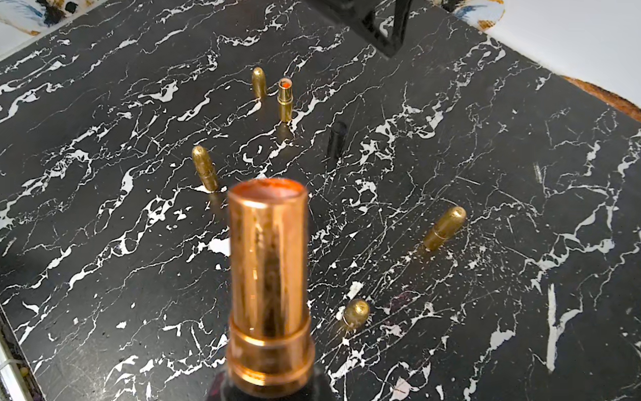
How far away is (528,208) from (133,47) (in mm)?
570

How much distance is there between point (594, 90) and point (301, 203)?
2.008 feet

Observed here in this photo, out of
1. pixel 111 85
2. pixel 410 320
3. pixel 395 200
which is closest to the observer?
pixel 410 320

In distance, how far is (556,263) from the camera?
39.8cm

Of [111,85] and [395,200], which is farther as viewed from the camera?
[111,85]

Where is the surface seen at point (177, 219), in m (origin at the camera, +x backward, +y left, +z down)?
(-0.380, 0.169, 0.020)

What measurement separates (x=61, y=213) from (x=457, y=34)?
591 millimetres

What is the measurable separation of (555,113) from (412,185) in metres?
0.223

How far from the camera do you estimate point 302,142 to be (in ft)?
1.441

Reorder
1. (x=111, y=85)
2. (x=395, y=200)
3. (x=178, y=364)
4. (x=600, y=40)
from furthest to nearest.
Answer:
(x=600, y=40) → (x=111, y=85) → (x=395, y=200) → (x=178, y=364)

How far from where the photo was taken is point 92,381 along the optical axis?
0.305 m

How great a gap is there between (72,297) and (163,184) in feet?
0.487

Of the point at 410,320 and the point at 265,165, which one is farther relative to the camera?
the point at 265,165

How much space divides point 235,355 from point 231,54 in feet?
1.639

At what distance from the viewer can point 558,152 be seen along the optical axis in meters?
0.460

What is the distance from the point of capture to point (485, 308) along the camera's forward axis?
1.218ft

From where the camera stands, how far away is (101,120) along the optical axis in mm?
429

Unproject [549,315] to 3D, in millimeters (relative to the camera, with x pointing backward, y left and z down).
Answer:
(-374, -223, 105)

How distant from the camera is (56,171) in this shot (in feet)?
1.285

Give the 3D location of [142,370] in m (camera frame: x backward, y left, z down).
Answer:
(-0.313, 0.173, 0.153)

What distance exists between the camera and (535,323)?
0.369m

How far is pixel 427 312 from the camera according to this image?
0.363m

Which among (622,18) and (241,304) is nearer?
(241,304)
